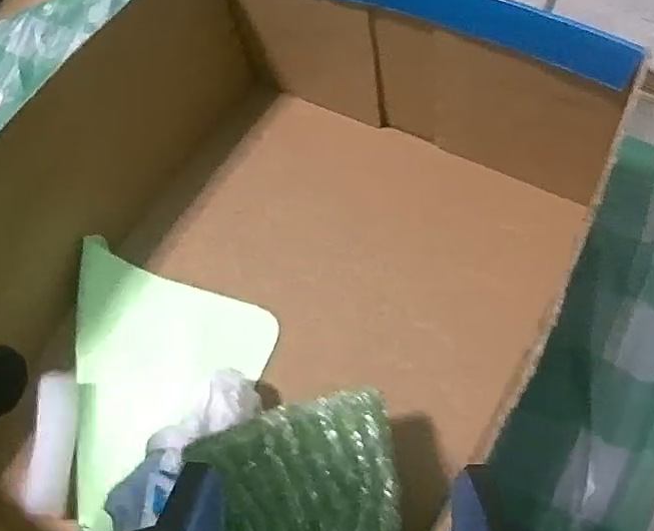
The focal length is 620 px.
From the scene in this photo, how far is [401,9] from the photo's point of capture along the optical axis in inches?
10.31

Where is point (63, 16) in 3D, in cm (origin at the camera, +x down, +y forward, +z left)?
(-20.1, 43.1, 20.6)

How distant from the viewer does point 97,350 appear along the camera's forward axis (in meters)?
0.295

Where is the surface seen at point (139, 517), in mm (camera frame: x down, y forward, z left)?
(94, 213, 72)

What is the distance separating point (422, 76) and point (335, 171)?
73 millimetres

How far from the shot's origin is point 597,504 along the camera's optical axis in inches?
8.66

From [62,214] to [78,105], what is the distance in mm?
55

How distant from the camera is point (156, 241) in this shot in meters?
0.329

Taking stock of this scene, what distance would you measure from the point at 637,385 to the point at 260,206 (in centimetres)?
20.9

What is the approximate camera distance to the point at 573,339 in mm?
263

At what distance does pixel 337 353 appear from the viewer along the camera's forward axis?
0.283 m

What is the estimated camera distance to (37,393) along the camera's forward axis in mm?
280

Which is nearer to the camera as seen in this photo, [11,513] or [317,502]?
[317,502]

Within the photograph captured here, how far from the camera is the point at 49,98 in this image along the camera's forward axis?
0.828 feet

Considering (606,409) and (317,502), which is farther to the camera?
(606,409)

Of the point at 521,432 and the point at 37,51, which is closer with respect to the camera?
the point at 521,432

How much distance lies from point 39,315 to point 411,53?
0.226 m

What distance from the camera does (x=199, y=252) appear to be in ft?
1.055

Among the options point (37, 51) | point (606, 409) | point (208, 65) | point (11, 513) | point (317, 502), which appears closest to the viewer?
point (317, 502)

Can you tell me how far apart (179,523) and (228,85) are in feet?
1.003

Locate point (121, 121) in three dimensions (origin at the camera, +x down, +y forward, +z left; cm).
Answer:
(-7.4, 29.7, 10.3)

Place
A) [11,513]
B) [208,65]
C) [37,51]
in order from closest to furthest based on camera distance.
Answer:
1. [11,513]
2. [208,65]
3. [37,51]

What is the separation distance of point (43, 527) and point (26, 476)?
0.094ft
